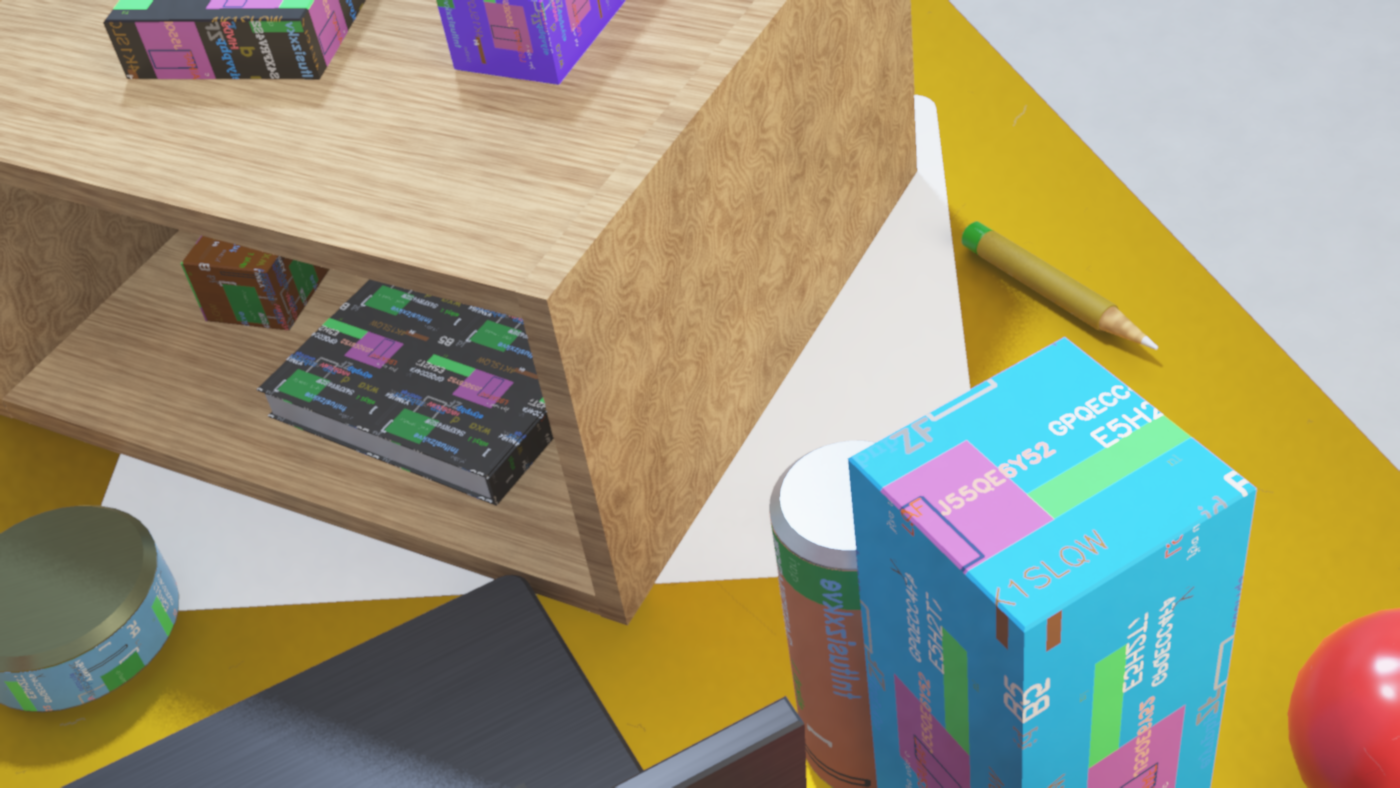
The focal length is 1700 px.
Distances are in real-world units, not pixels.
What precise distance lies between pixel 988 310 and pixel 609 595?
0.233m

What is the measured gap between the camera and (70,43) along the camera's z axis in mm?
705

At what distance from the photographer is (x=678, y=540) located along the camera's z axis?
692mm

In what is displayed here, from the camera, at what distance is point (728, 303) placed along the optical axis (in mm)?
680

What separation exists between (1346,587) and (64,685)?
491mm

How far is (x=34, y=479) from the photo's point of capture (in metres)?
0.770

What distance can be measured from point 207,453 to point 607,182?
10.41 inches

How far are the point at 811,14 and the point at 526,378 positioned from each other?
0.640 feet

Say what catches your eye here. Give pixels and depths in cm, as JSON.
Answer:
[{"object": "can", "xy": [79, 606], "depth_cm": 66.3}]

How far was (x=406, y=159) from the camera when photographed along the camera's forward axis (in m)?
0.615

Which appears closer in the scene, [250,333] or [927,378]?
[927,378]

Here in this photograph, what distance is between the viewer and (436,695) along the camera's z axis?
63.9cm

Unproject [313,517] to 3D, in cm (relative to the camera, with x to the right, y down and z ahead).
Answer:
(-16.6, 5.3, 72.9)

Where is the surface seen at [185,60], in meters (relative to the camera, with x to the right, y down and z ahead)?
(-0.202, -0.131, 0.666)

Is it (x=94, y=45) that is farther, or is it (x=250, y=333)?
(x=250, y=333)

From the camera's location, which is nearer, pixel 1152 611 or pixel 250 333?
pixel 1152 611

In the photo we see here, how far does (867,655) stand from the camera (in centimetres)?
50.7

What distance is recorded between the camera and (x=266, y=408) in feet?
2.512
